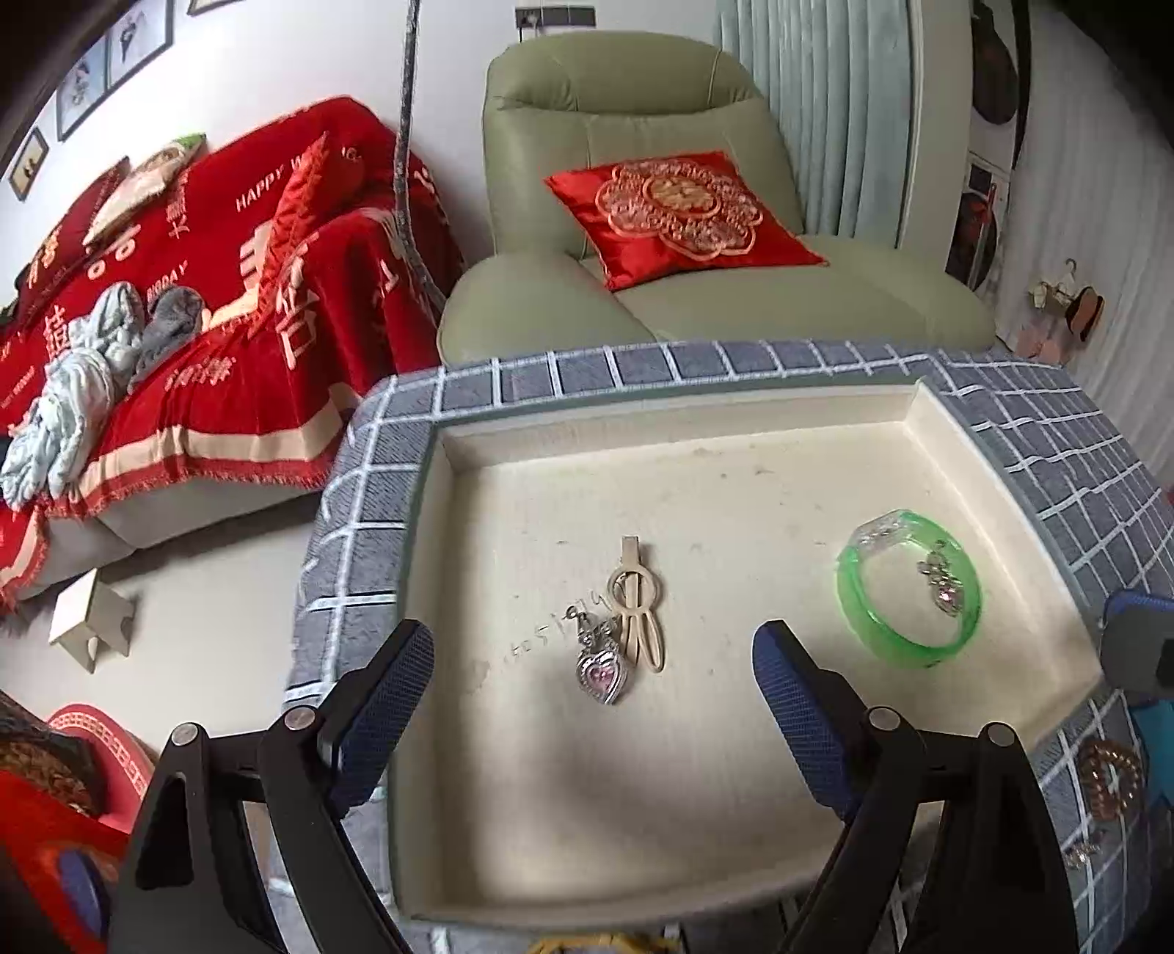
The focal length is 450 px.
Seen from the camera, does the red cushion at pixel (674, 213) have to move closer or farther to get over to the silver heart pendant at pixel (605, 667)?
closer
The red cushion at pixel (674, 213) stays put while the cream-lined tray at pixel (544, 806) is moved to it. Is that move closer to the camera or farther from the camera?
farther
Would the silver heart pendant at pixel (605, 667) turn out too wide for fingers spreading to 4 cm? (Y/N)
N.
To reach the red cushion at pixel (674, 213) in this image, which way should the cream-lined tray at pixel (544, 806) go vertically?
up
